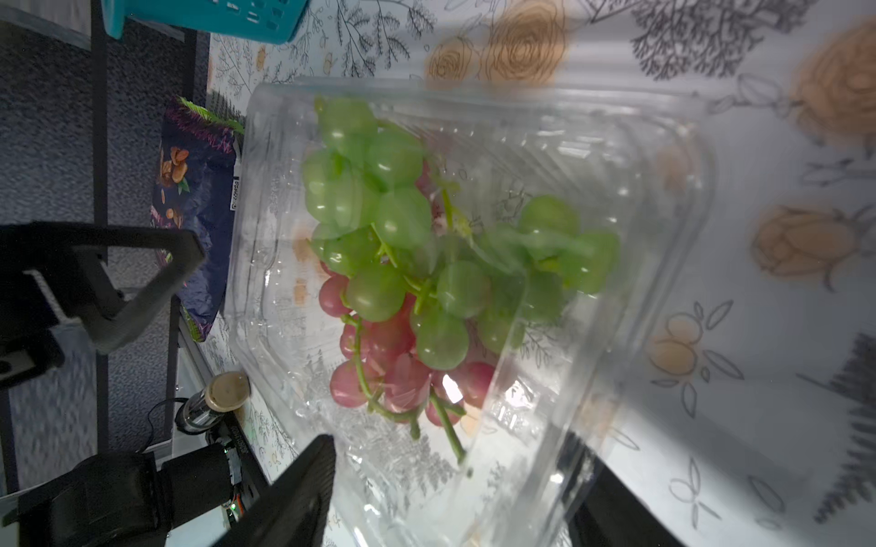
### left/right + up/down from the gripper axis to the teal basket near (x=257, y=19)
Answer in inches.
Left 5.6in, up 5.8in.

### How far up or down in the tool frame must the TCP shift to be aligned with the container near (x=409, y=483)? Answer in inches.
Down 3.9in.

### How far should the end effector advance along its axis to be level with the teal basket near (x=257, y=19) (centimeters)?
22.6cm.

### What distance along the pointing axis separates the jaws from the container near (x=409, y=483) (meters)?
0.051m.

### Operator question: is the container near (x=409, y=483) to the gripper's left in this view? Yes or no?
Yes.

